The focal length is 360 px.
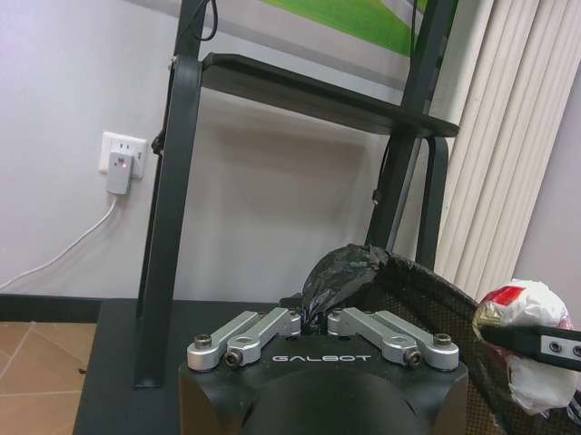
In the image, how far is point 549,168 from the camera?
101.0cm

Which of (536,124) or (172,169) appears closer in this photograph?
(172,169)

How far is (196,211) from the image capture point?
84.3 centimetres

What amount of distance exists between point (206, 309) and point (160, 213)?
1.183 ft

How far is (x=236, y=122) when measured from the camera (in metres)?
0.822

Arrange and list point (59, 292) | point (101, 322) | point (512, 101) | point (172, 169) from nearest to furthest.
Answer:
1. point (172, 169)
2. point (101, 322)
3. point (59, 292)
4. point (512, 101)

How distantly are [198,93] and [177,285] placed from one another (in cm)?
49.6

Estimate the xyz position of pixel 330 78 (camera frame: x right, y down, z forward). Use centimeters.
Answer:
(9.7, -35.5, 87.3)

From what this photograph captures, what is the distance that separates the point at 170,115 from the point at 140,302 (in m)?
0.388

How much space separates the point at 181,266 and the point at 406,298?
0.664 meters

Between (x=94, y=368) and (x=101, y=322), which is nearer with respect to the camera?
(x=94, y=368)

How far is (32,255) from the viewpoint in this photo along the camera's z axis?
0.753m

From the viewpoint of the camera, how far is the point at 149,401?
0.517 meters

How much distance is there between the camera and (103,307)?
2.392 ft

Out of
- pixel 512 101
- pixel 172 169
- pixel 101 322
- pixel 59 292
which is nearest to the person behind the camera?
pixel 172 169

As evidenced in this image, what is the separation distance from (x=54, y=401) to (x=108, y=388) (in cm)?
14.7

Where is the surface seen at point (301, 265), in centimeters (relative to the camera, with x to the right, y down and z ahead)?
(2.9, 11.5, 97.4)

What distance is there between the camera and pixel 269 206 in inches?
35.49

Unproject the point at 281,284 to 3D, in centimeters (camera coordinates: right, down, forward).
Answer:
(-2.6, 16.6, 96.7)

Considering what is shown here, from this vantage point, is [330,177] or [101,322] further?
[330,177]

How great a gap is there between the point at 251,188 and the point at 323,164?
0.198 m

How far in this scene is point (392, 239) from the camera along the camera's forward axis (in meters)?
0.959

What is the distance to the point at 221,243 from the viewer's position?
2.894ft
